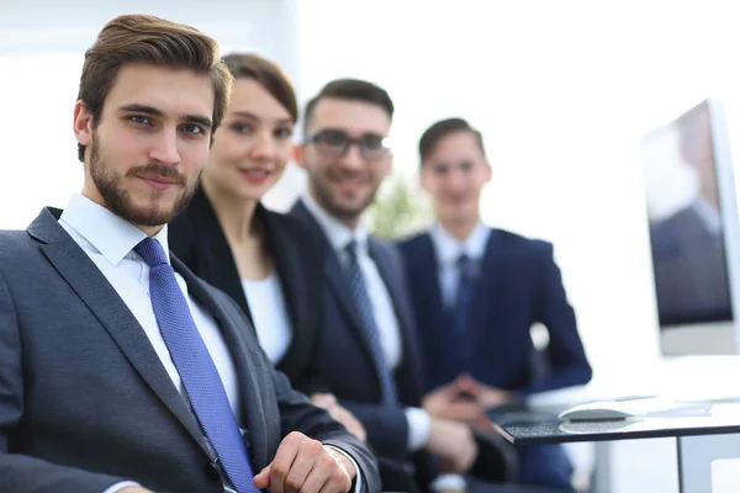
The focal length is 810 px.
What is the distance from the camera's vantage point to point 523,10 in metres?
5.86

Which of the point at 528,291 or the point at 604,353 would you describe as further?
the point at 604,353

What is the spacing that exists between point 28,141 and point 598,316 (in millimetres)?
3866

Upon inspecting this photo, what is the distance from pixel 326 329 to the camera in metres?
2.59

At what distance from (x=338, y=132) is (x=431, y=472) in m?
1.27

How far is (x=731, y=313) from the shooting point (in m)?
2.36

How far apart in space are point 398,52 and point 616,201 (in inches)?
79.2

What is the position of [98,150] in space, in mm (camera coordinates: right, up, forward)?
(-523, 184, 1551)

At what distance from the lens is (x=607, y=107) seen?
562 cm

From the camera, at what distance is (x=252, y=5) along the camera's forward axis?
4.50 metres

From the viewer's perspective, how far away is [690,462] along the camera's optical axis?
178 centimetres

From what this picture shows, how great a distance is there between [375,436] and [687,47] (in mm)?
2950

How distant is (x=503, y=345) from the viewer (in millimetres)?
3221

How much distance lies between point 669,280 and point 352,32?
2.90 m

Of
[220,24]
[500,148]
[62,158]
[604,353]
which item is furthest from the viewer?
[500,148]

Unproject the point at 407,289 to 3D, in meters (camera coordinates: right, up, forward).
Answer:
(0.16, -0.18, 3.35)

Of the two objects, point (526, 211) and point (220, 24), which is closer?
point (220, 24)

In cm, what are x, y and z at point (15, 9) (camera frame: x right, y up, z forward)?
(-188, 126, 428)

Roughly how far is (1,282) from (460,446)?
1.75 metres

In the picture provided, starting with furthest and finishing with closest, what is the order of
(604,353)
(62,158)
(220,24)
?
1. (604,353)
2. (220,24)
3. (62,158)

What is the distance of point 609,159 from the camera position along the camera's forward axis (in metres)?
5.70

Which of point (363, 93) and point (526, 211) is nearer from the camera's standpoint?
point (363, 93)

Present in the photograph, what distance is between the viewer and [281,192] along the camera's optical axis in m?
4.31
